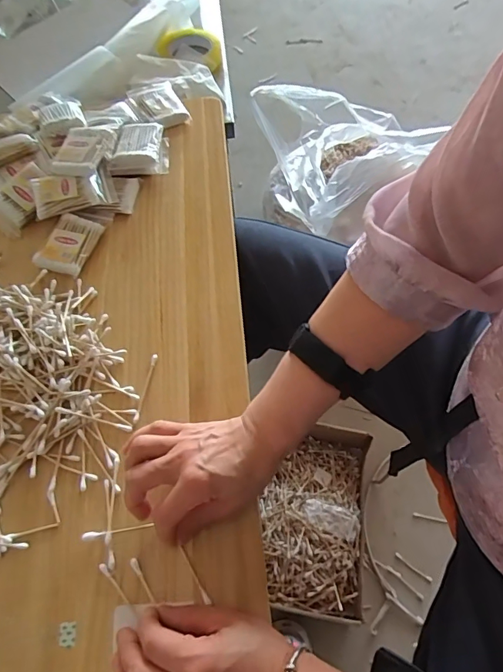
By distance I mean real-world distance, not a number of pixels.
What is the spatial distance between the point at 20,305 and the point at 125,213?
164 mm

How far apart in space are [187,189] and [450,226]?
14.66 inches

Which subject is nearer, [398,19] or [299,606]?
[299,606]

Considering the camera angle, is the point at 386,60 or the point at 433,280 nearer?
the point at 433,280

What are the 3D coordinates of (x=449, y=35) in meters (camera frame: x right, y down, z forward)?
(0.640, -0.971, 1.479)

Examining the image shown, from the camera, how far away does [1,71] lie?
79.8 cm

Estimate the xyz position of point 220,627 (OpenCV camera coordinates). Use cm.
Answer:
(-2.3, 21.5, 33.8)

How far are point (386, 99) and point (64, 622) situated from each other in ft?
4.954

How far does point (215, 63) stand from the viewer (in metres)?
0.780

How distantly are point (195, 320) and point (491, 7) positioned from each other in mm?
1677

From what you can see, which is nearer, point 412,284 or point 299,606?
point 412,284

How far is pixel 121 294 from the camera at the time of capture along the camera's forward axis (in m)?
0.515

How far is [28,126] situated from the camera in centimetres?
63.2

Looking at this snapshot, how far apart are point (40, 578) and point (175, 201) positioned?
1.407 feet

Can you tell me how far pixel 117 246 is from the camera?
0.543 metres

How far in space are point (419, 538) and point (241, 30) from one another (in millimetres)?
1605

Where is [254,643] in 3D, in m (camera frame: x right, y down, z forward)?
(0.002, 0.215, 0.320)

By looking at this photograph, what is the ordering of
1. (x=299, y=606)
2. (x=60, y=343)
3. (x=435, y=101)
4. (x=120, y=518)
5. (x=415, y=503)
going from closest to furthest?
1. (x=120, y=518)
2. (x=60, y=343)
3. (x=299, y=606)
4. (x=415, y=503)
5. (x=435, y=101)

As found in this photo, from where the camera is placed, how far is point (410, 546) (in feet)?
2.744

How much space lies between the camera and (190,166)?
0.609 metres

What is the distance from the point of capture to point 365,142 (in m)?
1.092

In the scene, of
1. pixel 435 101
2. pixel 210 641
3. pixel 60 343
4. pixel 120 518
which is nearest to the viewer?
pixel 210 641

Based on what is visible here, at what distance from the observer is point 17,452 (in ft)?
1.395
